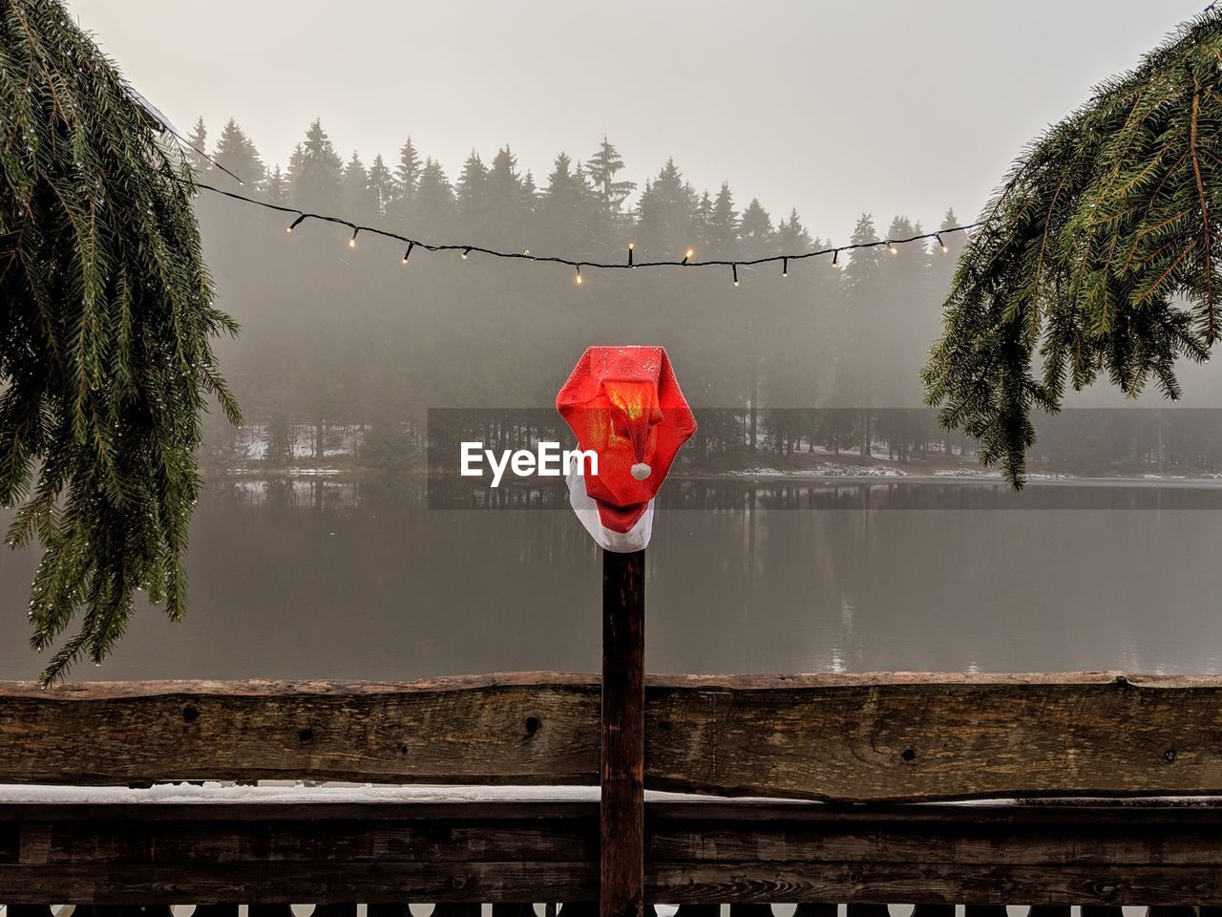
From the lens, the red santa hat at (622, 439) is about 5 feet away.
